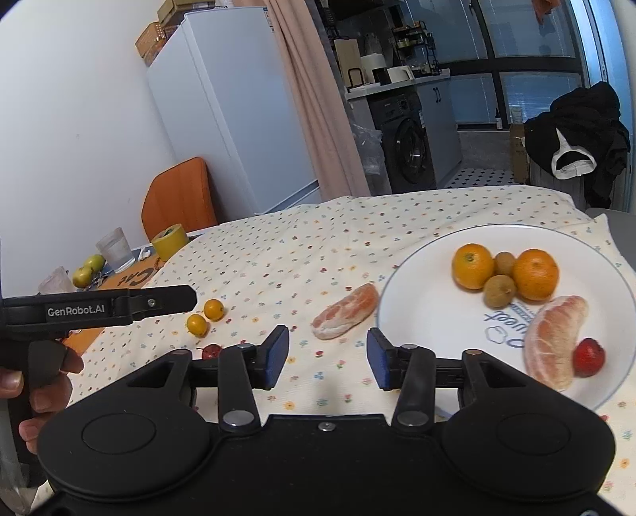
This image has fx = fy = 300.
Estimate the distance between the camera and the plate seen at (421, 330). Answer in mm. Digits only.
221

Camera-to-point (286, 89) range? Answer in mm. Digits only.
1070

Okay, point (551, 110) versus point (325, 183): which one's closer to the camera?
point (551, 110)

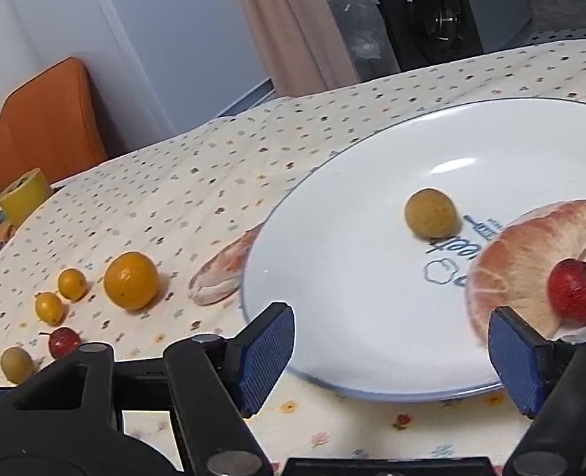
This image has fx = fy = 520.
Estimate the distance between the camera and point (581, 290). Answer in mm. Digits only.
164

Camera-to-plate seen at (549, 135) range? Answer in mm. Digits only.
256

Okay, the small brown fruit seen at (432, 213) versus the red fruit seen at (580, 286): which one's closer to the camera?
red fruit

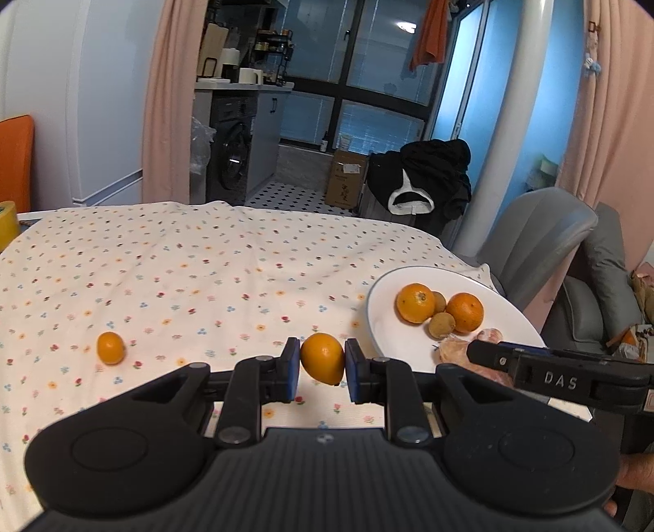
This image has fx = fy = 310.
Estimate the distance between the camera and the tablecloth seen at (184, 270). Answer in mm. Digits only.
310

Camera-to-grey chair seen at (540, 233) range? Answer in mm. Digits only.
899

Okay, point (531, 312) versus point (267, 131): which one's closer to the camera?
point (531, 312)

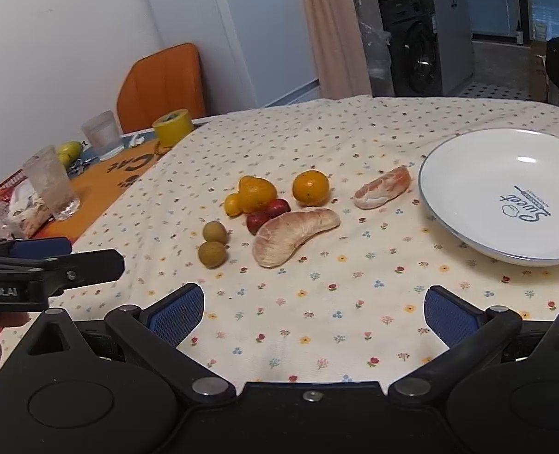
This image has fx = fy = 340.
Estimate the distance between the camera and point (242, 366). Answer in mm. Digits only.
245

Camera-to-white plate seen at (464, 177) range? Answer in mm. Digits only.
319

Okay, point (185, 48) versus the cream tablecloth seen at (349, 316): which one's closer to the camera?
cream tablecloth seen at (349, 316)

